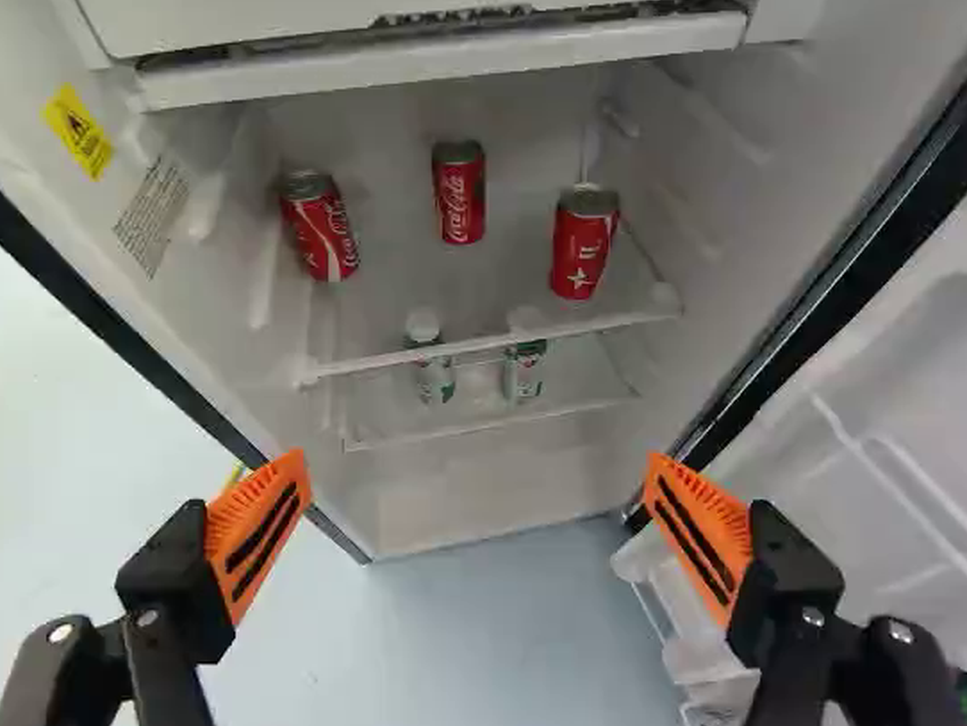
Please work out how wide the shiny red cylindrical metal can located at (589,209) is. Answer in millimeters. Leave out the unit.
51
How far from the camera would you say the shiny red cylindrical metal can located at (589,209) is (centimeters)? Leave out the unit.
38.2
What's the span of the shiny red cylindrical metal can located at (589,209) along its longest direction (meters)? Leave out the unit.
0.108
